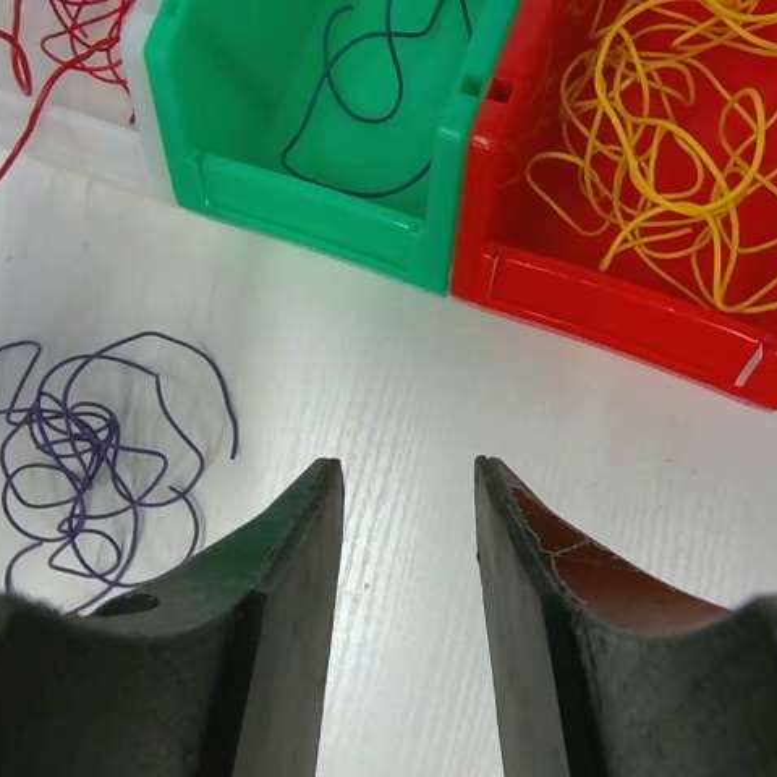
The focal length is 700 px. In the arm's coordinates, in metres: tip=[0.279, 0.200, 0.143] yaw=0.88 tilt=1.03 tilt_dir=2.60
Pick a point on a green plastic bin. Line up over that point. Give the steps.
Green plastic bin: at (232, 49)
Spot straight below the gripper: (487, 474)
Error right in the image ≈ -0.088 m
Error up in the image ≈ 0.160 m
Image right, in the arm's axes = (cos(yaw), sin(yaw)) = (cos(0.88), sin(0.88)) = (0.637, 0.771)
Image up, in the arm's axes = (-sin(yaw), cos(yaw)) = (-0.771, 0.637)
Move = error right × image right + error up × image up = -0.088 × (0.637, 0.771) + 0.160 × (-0.771, 0.637) = (-0.179, 0.034) m
Target = tip + move = (0.279, 0.200) + (-0.179, 0.034) = (0.100, 0.234) m
Length of the move = √((-0.179)² + 0.034²) = 0.182 m
Lined up to begin with (within 0.02 m)? 0.182 ≥ 0.02, so no
